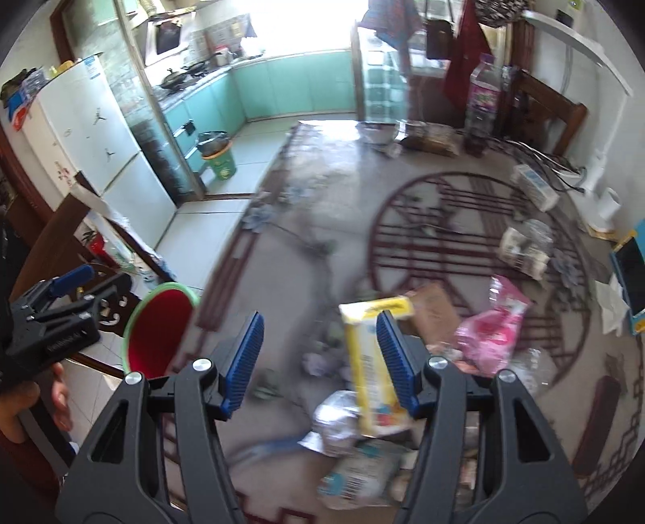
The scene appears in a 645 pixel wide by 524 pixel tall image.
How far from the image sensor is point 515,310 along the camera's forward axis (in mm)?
237

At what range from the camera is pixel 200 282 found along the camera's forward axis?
1307mm

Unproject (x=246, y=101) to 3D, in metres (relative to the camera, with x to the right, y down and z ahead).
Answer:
(-0.861, -1.734, 2.380)

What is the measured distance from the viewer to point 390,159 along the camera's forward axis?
489 millimetres

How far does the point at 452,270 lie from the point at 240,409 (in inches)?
13.27

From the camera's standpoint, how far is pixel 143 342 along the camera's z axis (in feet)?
1.464

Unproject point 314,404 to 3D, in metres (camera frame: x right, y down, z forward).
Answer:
(-0.008, 0.171, 0.243)

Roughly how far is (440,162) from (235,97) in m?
2.644

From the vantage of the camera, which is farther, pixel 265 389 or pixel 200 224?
pixel 200 224

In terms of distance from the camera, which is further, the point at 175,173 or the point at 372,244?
the point at 175,173

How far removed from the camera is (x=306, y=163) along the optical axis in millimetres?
515

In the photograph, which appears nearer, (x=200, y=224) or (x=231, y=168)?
(x=200, y=224)

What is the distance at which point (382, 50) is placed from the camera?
768mm

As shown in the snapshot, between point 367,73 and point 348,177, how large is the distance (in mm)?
789

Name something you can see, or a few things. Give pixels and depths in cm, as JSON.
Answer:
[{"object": "yellow box", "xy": [374, 362], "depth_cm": 21.6}, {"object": "pink wrapper", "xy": [489, 329], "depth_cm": 22.2}]

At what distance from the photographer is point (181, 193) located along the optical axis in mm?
1778

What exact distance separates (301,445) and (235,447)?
0.082 metres

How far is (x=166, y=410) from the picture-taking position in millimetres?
60
